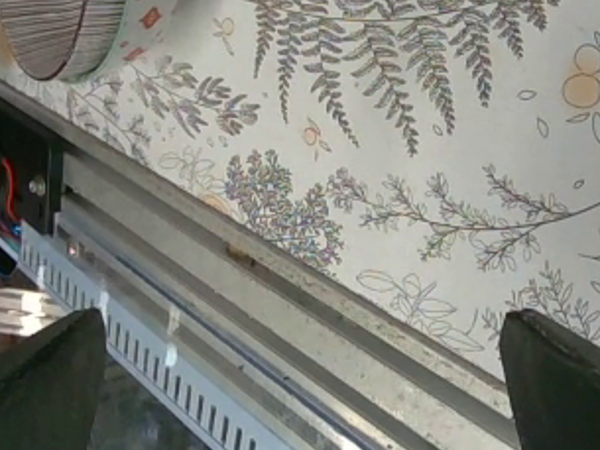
**Which one is more in the foreground, pixel x=166, y=109 or pixel x=392, y=299?**
Pixel x=392, y=299

**Give me the direct distance from pixel x=87, y=65 to pixel x=69, y=207.**
0.187 m

**Guess how far pixel x=56, y=431 is from the lens.**
0.105 m

